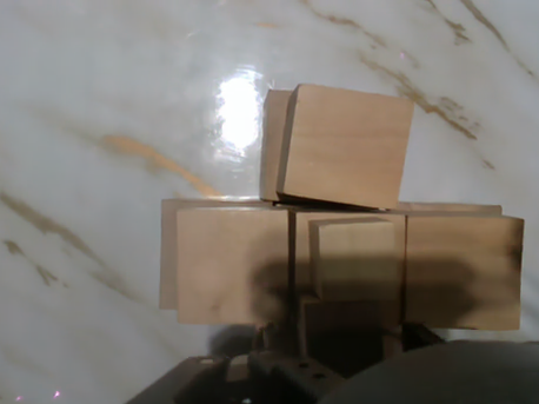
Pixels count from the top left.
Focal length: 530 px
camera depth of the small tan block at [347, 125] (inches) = 9
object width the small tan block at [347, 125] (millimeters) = 51
